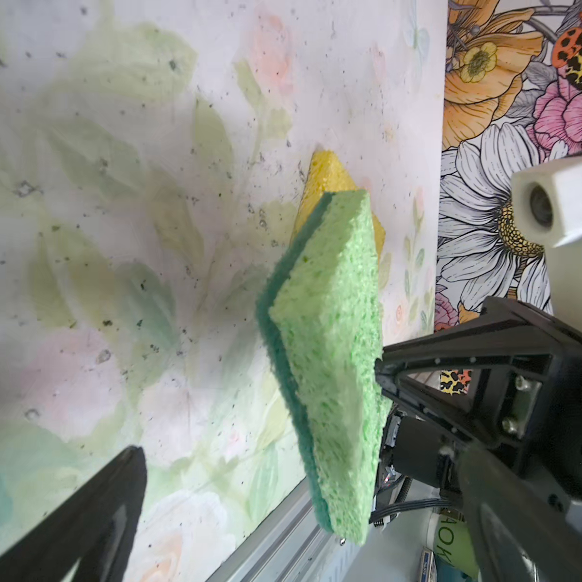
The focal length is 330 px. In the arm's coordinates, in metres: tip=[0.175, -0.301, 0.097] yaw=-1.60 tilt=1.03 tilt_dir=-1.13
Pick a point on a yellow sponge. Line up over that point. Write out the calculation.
Yellow sponge: at (327, 178)
Going straight down, the gripper lands at: (137, 398)
Error right in the picture ≈ 0.129 m
Error up in the picture ≈ 0.108 m
Picture right, in the arm's axes = (cos(yaw), sin(yaw)) = (cos(-1.60), sin(-1.60)) = (-0.029, -1.000)
Picture up, in the arm's axes = (-sin(yaw), cos(yaw)) = (1.000, -0.029)
Move = error right × picture right + error up × picture up = 0.129 × (-0.029, -1.000) + 0.108 × (1.000, -0.029) = (0.104, -0.132) m
New position = tip + move = (0.175, -0.301) + (0.104, -0.132) = (0.279, -0.433) m
Length of the move = √(0.104² + (-0.132)²) = 0.168 m
Already lined up (within 0.02 m)? 0.168 ≥ 0.02, so no
